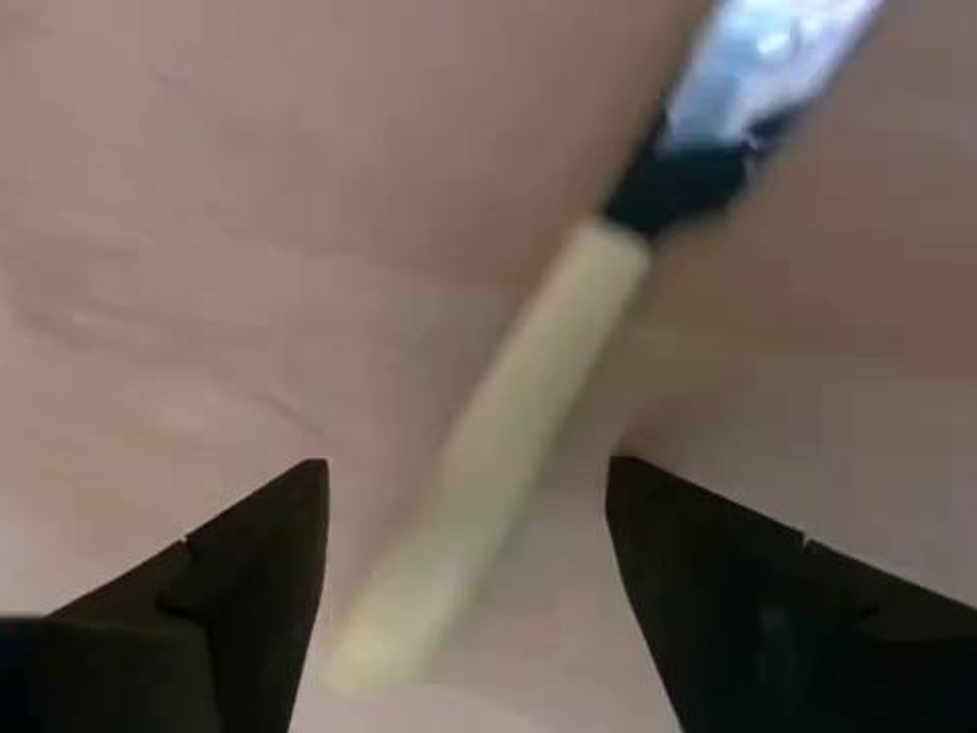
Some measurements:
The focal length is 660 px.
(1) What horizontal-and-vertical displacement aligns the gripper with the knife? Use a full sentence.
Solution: The in-plane displacement between the gripper axis and the knife amounts to 34 mm right and 64 mm up.
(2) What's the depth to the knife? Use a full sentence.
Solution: The camera is separated from the knife by 79 mm.
